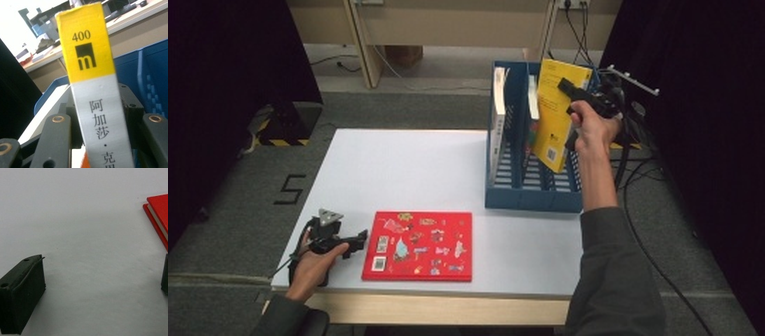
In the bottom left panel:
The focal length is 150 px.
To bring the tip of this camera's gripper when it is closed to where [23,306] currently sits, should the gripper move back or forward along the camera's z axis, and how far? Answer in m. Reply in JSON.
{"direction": "back", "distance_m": 0.045}

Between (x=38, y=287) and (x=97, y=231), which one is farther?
(x=97, y=231)

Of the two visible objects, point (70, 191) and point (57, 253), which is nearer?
point (57, 253)

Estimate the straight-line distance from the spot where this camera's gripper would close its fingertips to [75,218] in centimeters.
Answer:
4.7

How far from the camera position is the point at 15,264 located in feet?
0.37

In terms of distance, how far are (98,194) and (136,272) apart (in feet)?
0.27

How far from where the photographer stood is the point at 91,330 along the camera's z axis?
8.8 cm

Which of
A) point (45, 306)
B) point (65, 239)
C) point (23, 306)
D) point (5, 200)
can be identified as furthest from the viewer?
point (5, 200)

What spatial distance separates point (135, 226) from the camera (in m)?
0.12

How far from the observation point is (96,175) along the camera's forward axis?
0.517 feet

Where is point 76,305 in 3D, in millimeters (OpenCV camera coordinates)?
(-5, 34, 96)

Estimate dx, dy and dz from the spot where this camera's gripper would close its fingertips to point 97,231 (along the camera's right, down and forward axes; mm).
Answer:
(-4, -24, 10)

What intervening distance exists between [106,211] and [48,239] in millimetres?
55

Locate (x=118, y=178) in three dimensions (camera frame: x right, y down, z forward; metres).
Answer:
(0.036, -0.076, 0.155)

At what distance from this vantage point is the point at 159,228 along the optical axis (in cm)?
11.8

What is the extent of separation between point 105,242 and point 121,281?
0.03 meters

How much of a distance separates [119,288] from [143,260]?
1.10 inches

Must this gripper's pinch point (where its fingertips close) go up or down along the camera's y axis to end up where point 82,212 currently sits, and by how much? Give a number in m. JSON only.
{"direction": "up", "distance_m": 0.042}

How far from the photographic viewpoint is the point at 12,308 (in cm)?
6.2

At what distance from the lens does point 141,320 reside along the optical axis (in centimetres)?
8.9

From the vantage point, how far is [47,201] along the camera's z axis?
14.2 cm

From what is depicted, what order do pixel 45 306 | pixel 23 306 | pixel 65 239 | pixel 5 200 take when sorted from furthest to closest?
pixel 5 200 → pixel 65 239 → pixel 45 306 → pixel 23 306

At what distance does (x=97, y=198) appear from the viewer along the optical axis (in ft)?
0.46

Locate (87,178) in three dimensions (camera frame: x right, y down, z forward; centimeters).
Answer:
(0.4, -7.5, 15.6)

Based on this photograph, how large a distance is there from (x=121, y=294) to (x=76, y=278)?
0.03 m

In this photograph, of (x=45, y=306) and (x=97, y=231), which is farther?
(x=97, y=231)

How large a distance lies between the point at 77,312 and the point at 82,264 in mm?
32
